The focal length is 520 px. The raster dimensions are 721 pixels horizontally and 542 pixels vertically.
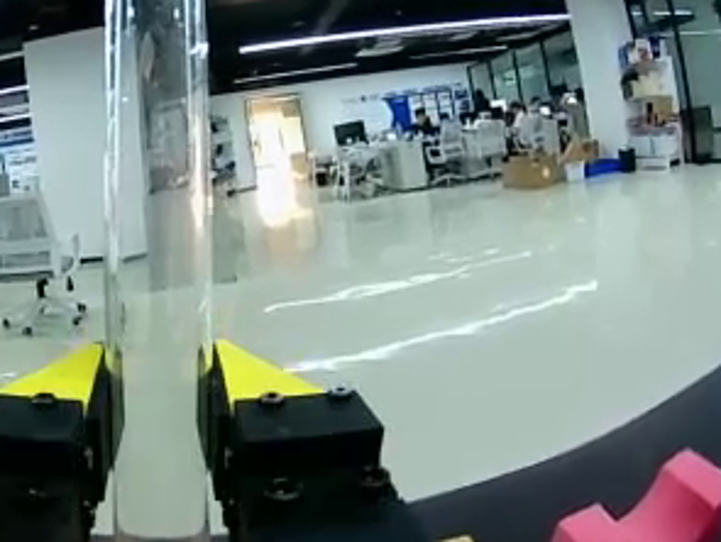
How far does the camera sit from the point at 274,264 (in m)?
4.07

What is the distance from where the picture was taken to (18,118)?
422.0cm

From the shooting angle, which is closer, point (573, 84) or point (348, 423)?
point (348, 423)

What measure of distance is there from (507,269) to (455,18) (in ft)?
12.15

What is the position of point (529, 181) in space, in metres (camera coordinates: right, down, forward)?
(2.133, -0.962, 6.122)

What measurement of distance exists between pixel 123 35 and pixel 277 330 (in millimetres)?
2754

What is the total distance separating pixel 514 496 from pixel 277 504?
8.56 inches

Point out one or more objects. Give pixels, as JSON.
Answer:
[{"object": "pink block", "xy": [634, 540]}, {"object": "clear test tube", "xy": [160, 206]}]

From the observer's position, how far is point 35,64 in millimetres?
4008

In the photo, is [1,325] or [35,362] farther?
[1,325]

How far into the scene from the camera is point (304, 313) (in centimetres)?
302.2

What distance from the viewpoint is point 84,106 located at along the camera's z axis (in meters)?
4.28

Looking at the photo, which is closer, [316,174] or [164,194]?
[164,194]

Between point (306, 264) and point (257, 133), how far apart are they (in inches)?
79.20

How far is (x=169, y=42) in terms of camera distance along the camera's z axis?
0.09 metres

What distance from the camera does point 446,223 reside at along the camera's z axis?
493.3 centimetres

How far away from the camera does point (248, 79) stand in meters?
5.08

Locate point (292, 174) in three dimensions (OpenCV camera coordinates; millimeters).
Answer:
(-739, -1046, 5509)
